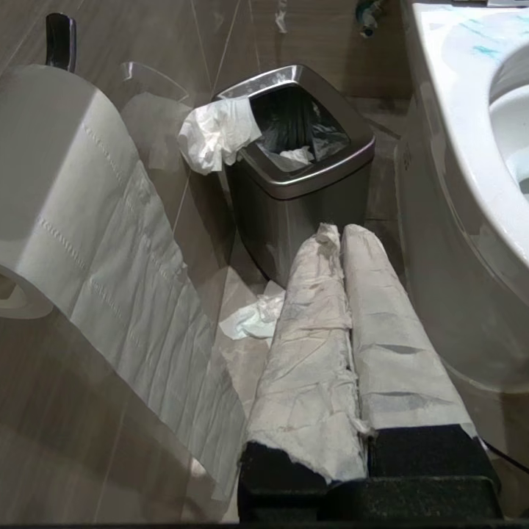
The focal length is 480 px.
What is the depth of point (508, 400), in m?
0.78
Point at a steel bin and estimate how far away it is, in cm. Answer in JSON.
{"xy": [300, 176], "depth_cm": 62.8}
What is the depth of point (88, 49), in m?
0.39
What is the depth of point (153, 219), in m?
0.30
